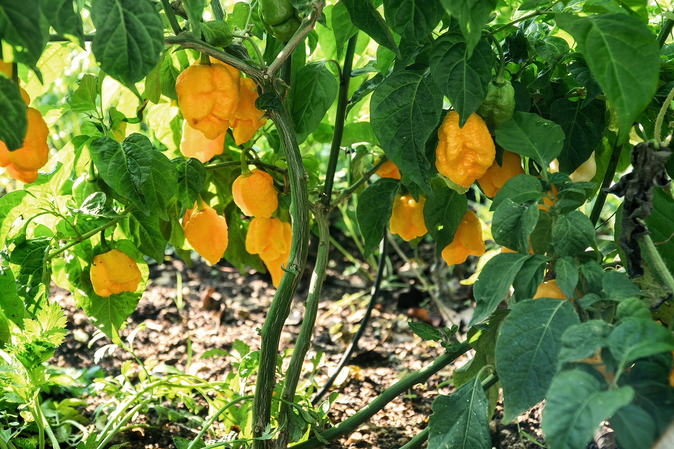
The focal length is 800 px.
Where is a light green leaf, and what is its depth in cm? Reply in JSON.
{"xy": [619, 60], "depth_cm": 44.7}
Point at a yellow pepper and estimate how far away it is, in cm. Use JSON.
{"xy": [464, 149], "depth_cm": 52.6}
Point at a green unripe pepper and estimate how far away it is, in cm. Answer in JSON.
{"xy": [497, 104], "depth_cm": 52.2}
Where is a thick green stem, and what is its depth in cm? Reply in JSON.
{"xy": [339, 120], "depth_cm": 64.2}
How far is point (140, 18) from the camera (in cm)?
45.0
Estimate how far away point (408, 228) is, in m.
0.68
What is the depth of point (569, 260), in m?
0.47
